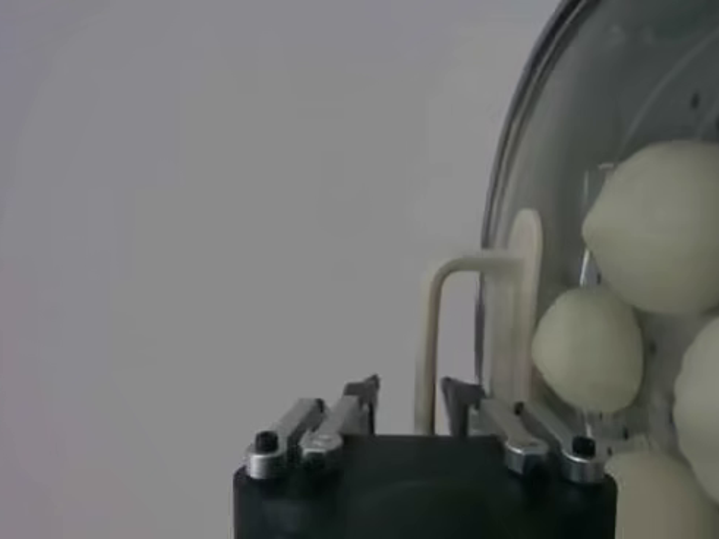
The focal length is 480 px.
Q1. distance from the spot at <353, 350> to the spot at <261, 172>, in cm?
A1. 21.0 centimeters

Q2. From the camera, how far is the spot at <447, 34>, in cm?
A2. 48.1 centimeters

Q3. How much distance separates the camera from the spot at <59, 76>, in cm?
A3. 51.9 centimeters

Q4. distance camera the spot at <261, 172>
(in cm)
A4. 50.3 centimeters

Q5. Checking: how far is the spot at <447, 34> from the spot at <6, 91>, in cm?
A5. 46.4 centimeters

